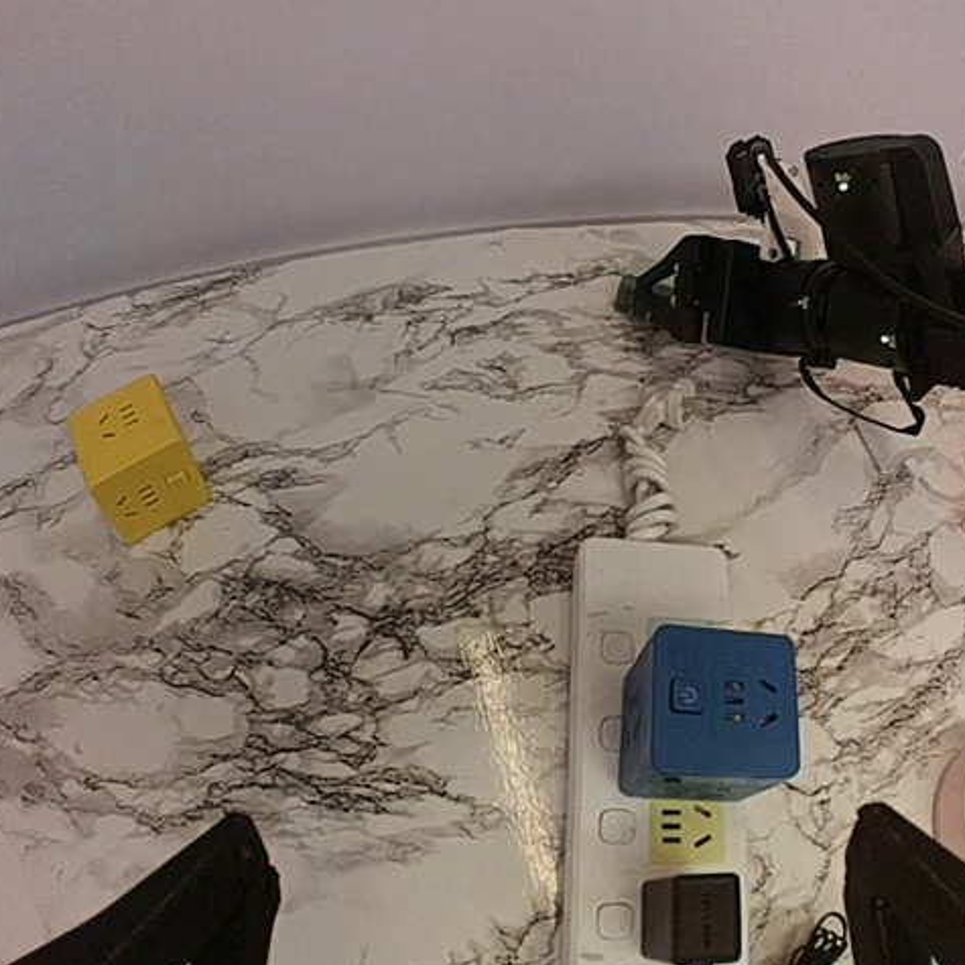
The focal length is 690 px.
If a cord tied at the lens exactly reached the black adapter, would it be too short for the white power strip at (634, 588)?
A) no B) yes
B
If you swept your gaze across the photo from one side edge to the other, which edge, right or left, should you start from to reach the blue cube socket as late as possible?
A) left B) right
A
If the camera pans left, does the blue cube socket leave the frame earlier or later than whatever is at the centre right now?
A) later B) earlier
B
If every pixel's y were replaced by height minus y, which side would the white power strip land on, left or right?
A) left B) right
B
